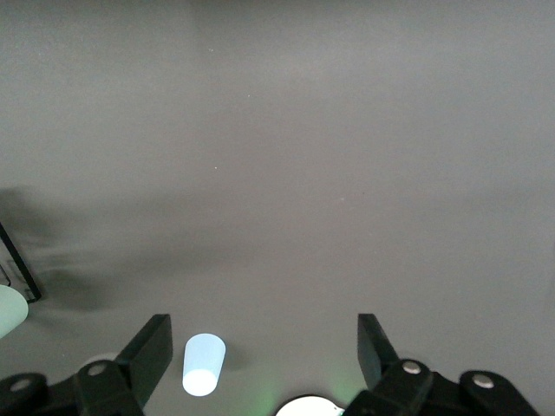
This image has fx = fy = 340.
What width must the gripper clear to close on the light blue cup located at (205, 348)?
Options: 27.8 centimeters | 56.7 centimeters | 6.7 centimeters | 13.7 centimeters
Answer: 6.7 centimeters
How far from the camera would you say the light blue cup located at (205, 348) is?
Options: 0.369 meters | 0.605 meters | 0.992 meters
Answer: 0.605 meters
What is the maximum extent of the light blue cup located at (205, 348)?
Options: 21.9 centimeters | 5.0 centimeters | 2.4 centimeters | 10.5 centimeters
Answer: 10.5 centimeters
